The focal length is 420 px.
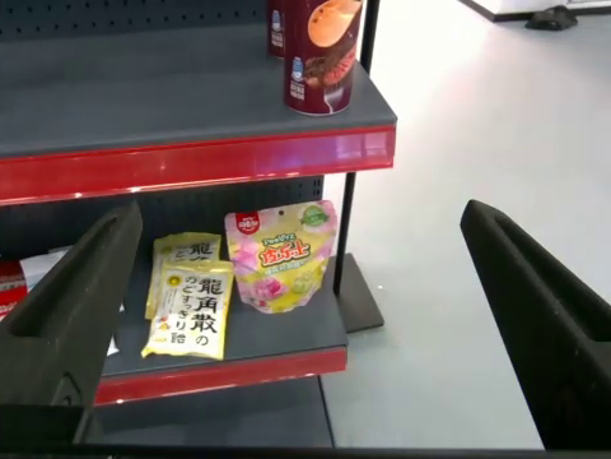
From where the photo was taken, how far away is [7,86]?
0.440 meters

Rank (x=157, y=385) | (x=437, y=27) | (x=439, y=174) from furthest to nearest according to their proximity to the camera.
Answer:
1. (x=437, y=27)
2. (x=439, y=174)
3. (x=157, y=385)

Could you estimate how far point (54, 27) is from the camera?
21.35 inches

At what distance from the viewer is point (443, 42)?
8.990 ft

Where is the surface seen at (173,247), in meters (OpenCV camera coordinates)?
(-0.257, 0.037, 0.801)

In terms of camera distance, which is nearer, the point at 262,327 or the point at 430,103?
the point at 262,327

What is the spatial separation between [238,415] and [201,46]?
81.5 cm

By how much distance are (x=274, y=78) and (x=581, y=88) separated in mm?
2661

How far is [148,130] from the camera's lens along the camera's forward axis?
1.196ft

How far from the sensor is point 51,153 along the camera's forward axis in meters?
0.342

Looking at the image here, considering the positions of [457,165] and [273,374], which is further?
[457,165]

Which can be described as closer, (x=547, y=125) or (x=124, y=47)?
(x=124, y=47)

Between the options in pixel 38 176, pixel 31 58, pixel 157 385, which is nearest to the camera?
pixel 38 176

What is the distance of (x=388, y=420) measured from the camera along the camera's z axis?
3.930 ft

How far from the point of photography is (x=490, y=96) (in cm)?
238.3

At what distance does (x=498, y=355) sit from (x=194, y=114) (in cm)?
129.5

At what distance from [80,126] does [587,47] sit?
3342mm

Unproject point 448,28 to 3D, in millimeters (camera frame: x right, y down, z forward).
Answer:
(937, -1321, 2868)

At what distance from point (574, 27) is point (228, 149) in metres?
3.520

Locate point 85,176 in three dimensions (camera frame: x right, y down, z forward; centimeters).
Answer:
(-19.0, -4.6, 35.0)

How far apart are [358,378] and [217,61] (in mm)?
1036

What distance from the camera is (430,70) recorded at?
8.219ft

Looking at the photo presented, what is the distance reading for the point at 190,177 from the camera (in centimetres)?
37.0
